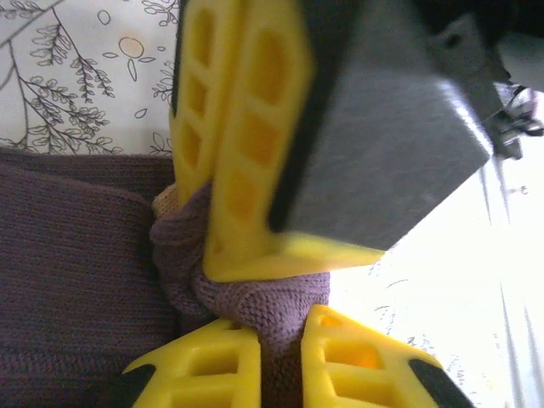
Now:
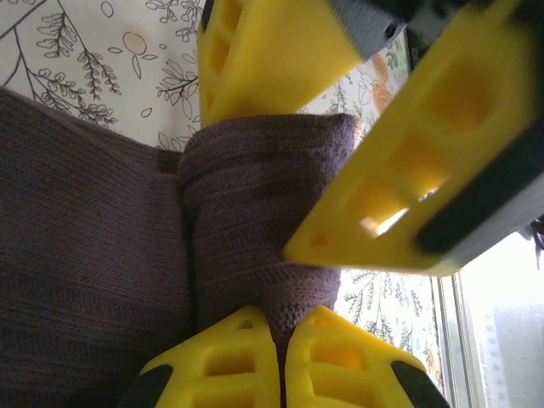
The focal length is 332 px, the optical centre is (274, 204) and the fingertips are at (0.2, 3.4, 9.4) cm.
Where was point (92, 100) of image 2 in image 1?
[83, 104]
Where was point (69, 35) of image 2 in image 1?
[63, 44]
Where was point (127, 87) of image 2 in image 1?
[121, 90]
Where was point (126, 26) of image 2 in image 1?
[123, 32]
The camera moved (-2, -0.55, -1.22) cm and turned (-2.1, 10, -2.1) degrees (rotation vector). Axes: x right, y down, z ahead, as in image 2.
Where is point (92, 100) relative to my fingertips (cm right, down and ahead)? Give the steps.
In image 1: (83, 104)
Lens distortion: small
Corrected for the turn = (83, 104) rotated by (2.1, -10, 2.1) degrees = (-2, 67)
Parallax in x = -2 - 92 = -94 px
Pixels from centre = -2 - 274 = -276 px
Depth = (focal length · move right - pixels from centre · move ahead) / parallax = (332 · (-2) - (-276) · (-1.22)) / (-94) = (-664 - 336.72) / (-94) = -1000.72 / (-94) = 10.6 cm
Right of the camera = (x - centre x) · depth / focal length = (92 - 274) · 10.6 / 332 = -5.8 cm
Down from the camera = (y - centre y) · depth / focal length = (100 - 204) · 10.6 / 332 = -3.3 cm
From the fingertips = (right, down, depth) - fingertips = (-5.8, -3.3, 10.6) - (0.2, 3.4, 9.4) = (-6.0, -6.7, 1.2) cm
Would closing now pinch that exact spot? no
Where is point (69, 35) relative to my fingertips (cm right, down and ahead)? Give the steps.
In image 1: (63, 44)
Lens distortion: small
Corrected for the turn = (63, 44) rotated by (2.1, -10, 2.1) degrees = (-28, -6)
Parallax in x = -28 - 69 = -97 px
Pixels from centre = -28 - 274 = -302 px
Depth = (focal length · move right - pixels from centre · move ahead) / parallax = (332 · (-2) - (-302) · (-1.22)) / (-97) = (-664 - 368.44) / (-97) = -1032.44 / (-97) = 10.6 cm
Right of the camera ≈ -6.7 cm
Down from the camera ≈ -5.5 cm
From the fingertips = (right, down, depth) - fingertips = (-6.7, -5.5, 10.6) - (0.2, 3.4, 9.4) = (-6.9, -8.9, 1.2) cm
Would closing now pinch that exact spot? no
